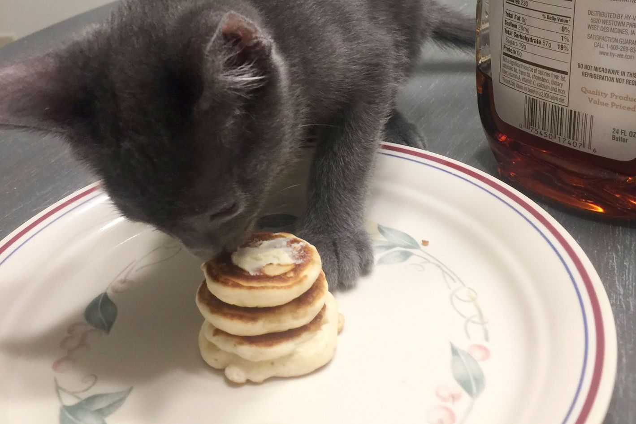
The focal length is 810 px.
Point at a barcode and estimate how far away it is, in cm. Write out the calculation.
Pixel: (558, 121)
Endpoints: (523, 107), (591, 133)
Apparent size = sqrt((591 - 523)^2 + (133 - 107)^2) = 73 px
Actual size: about 3.1 cm
Depth = focal length * actual size / apparent size = 810 * 3.1 / 73 = 34.4 cm
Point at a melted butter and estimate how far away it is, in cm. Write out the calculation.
Pixel: (265, 255)
Endpoints: (232, 261), (294, 250)
Apparent size = sqrt((294 - 232)^2 + (261 - 250)^2) = 63 px
Actual size: about 2.3 cm
Depth = focal length * actual size / apparent size = 810 * 2.3 / 63 = 29.6 cm
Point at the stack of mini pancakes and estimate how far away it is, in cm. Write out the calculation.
Pixel: (268, 310)
Endpoints: (255, 381), (280, 232)
Apparent size = sqrt((280 - 255)^2 + (381 - 232)^2) = 151 px
Actual size: about 5.4 cm
Depth = focal length * actual size / apparent size = 810 * 5.4 / 151 = 29.0 cm
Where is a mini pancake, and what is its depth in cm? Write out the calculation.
Pixel: (283, 363)
Endpoints: (211, 366), (337, 340)
Apparent size = sqrt((337 - 211)^2 + (366 - 340)^2) = 129 px
Actual size: about 4.6 cm
Depth = focal length * actual size / apparent size = 810 * 4.6 / 129 = 28.9 cm
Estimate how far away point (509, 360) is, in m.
0.285
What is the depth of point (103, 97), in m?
0.274
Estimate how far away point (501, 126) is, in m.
0.376
